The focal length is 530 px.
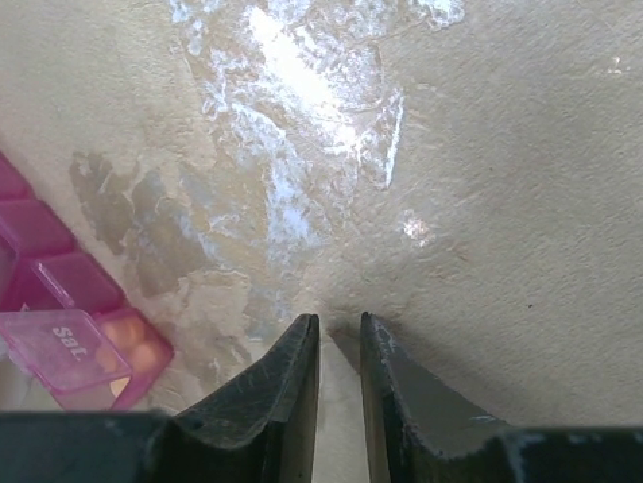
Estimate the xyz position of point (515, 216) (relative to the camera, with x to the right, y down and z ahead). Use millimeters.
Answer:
(47, -6, 128)

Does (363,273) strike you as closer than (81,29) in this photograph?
Yes

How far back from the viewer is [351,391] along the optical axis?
158mm

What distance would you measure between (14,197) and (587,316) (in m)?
0.192

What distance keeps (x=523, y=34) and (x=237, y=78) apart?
0.079m

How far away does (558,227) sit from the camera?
12.4 centimetres

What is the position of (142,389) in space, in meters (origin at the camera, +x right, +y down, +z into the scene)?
(-0.062, 0.051, 0.183)

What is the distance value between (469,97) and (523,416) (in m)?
0.083

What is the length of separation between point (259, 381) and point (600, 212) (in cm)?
8.5

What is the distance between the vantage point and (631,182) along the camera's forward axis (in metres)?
0.115

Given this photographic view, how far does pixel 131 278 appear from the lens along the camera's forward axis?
0.625ft

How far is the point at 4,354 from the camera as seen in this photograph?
0.487ft

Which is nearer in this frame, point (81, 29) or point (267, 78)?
point (267, 78)

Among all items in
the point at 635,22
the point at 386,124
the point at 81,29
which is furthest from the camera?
the point at 81,29

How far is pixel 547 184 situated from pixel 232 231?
3.64 inches

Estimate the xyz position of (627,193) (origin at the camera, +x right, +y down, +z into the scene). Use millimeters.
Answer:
(69, -11, 116)

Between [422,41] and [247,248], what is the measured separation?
0.078m

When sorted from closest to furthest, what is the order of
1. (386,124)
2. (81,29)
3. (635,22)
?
(635,22), (386,124), (81,29)

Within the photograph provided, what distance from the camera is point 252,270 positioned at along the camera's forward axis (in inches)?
6.53

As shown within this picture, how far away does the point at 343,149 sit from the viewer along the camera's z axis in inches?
5.71

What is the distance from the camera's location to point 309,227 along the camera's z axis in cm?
15.4

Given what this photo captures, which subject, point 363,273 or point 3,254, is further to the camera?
point 3,254

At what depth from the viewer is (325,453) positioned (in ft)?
0.547
